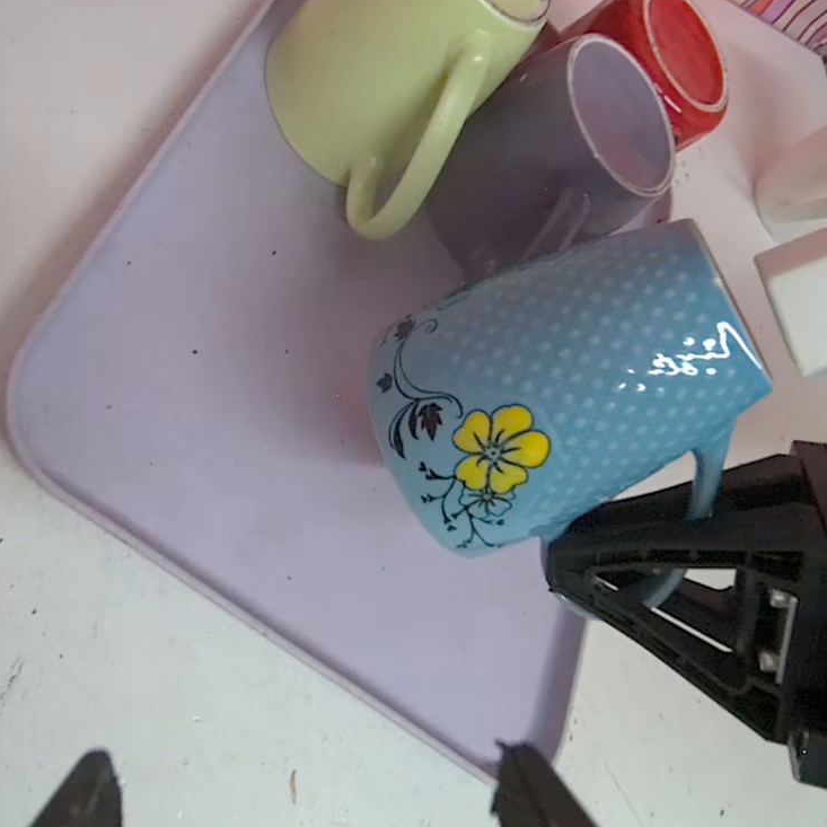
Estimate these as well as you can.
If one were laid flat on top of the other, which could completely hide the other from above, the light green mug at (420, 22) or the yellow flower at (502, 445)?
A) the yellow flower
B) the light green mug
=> B) the light green mug
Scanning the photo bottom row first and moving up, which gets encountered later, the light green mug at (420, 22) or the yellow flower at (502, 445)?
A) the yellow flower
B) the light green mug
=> B) the light green mug
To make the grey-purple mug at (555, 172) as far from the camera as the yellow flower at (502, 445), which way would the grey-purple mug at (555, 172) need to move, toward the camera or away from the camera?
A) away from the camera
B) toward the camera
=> B) toward the camera
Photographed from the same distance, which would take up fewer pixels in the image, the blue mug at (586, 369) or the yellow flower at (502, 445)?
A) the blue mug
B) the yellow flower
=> B) the yellow flower
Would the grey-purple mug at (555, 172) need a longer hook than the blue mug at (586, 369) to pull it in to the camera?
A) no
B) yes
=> B) yes
